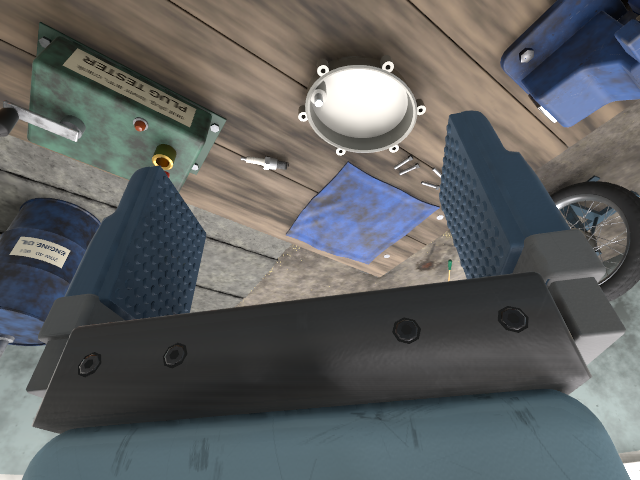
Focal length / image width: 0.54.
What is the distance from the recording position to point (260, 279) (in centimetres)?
236.5

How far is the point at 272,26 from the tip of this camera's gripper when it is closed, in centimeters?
40.3

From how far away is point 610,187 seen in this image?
5.133ft

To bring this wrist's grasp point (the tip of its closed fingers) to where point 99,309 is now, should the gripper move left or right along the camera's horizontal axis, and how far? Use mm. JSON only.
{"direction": "left", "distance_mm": 51}

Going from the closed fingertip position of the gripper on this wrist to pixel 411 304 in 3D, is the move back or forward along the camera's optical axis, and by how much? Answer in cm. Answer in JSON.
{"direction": "back", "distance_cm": 6.5}

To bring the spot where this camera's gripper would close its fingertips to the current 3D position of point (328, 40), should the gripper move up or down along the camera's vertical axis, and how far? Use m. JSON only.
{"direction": "up", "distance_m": 0.237}

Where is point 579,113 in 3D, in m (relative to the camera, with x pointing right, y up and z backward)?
(0.346, 0.168, -0.474)

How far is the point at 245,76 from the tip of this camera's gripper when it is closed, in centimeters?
42.8

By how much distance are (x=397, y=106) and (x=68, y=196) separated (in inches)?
70.70

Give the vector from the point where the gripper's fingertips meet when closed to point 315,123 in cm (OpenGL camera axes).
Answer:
(-0.3, 15.0, -39.2)

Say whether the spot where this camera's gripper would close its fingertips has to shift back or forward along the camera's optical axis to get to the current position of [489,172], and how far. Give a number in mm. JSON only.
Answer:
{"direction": "back", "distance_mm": 38}

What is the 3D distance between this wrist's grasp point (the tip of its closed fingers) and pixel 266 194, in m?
0.550

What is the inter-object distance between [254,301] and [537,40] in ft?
7.903

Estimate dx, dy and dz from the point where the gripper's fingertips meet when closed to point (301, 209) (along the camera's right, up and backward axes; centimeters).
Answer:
(-3.3, 3.9, -57.3)

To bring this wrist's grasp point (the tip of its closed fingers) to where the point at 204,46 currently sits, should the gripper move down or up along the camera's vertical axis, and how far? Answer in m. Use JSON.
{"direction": "up", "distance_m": 0.229}

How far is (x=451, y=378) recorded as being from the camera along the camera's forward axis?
56 millimetres

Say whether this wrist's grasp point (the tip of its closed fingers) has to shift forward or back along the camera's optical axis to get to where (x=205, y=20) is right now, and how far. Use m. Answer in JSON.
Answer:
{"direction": "forward", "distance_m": 0.307}

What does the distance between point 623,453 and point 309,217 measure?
2.461 meters

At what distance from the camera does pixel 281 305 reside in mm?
70

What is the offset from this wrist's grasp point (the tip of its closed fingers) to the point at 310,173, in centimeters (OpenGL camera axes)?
(-1.3, 9.7, -50.2)
